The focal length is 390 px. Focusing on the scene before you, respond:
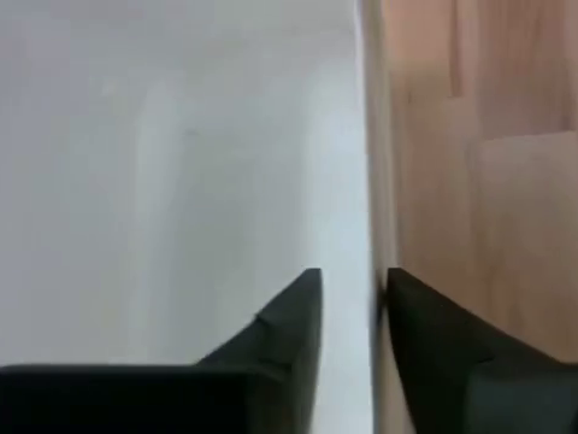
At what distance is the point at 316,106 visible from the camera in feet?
0.638

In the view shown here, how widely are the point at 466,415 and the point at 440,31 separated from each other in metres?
0.183

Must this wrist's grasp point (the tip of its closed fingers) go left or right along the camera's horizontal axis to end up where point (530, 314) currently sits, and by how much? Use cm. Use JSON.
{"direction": "right", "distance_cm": 8.3}

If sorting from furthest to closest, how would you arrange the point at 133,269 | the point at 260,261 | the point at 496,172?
the point at 133,269 > the point at 260,261 > the point at 496,172

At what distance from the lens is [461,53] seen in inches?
7.12

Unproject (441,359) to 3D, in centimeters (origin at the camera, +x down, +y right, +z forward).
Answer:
(2.5, 2.7, 6.6)

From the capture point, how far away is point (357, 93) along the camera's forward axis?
7.38 inches

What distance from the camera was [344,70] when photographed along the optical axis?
19.1cm

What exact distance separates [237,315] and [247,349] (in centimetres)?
13.0

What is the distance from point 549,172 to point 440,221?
0.166 ft

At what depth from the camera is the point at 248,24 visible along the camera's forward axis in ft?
0.686

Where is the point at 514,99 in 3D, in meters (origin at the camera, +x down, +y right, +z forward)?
(-0.053, 0.103, 0.168)

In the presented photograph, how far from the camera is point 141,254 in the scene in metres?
0.214

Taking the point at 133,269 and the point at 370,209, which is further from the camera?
the point at 133,269

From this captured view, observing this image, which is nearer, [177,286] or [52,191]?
[177,286]

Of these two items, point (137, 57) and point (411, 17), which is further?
point (137, 57)

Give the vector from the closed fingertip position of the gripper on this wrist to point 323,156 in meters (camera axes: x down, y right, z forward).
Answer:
(-0.050, -0.003, 0.083)

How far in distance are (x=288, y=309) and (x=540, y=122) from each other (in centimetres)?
15.2

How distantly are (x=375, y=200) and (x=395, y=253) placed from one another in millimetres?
26

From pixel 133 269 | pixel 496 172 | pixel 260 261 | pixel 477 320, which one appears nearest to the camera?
pixel 477 320

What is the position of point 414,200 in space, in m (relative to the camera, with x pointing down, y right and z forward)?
(-0.008, 0.060, 0.181)

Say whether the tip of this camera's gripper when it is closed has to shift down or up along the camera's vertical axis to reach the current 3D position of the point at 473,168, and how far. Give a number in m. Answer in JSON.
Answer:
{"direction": "up", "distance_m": 0.043}

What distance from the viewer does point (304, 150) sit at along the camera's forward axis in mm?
195

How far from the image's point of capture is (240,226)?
0.654ft

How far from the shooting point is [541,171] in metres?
0.160

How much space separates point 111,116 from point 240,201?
0.093 meters

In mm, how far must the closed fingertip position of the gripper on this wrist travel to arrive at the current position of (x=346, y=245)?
73
